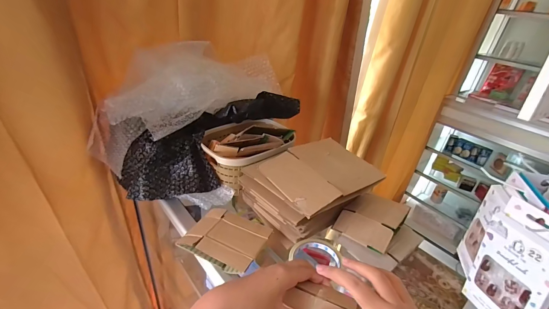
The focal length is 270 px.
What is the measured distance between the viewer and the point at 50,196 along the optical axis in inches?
23.05

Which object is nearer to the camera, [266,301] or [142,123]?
[266,301]

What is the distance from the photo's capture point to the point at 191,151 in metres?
0.58

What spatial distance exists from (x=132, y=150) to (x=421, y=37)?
1.10 meters

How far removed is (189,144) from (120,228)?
427mm

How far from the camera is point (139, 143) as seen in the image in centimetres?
56.8

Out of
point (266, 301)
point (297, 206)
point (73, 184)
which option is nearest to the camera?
point (266, 301)

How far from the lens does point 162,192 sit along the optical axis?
0.56m

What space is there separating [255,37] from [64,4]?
0.46 m

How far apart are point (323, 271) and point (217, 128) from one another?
43.0cm

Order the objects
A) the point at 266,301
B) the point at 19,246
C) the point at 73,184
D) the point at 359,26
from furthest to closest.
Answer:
the point at 359,26 > the point at 73,184 > the point at 19,246 > the point at 266,301

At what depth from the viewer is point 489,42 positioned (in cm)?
162.1

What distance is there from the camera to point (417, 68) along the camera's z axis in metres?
1.23

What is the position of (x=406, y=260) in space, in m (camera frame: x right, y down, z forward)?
(0.848, 0.682, 1.722)

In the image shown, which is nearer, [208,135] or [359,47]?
[208,135]

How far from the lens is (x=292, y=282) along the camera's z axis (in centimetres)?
34.4

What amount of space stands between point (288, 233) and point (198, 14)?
2.022 ft

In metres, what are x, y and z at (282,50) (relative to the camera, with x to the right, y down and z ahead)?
(0.024, -0.318, 0.825)

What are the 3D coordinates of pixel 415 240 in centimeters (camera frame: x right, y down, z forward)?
(26.9, 16.4, 51.2)

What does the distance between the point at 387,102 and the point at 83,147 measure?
112.1cm

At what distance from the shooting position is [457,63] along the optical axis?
1439mm

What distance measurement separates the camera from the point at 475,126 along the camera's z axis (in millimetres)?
1577

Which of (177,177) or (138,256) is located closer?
(177,177)
